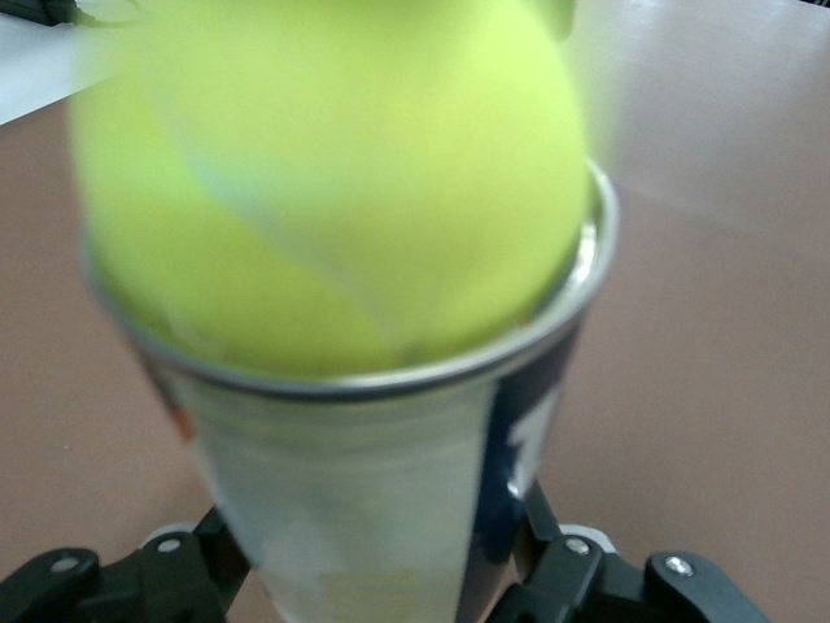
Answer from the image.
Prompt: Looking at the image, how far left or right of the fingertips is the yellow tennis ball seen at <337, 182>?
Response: 11mm left.

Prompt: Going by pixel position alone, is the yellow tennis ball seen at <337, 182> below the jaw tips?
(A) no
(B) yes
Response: (A)

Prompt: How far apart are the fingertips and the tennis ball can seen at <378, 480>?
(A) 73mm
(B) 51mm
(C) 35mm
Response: (A)

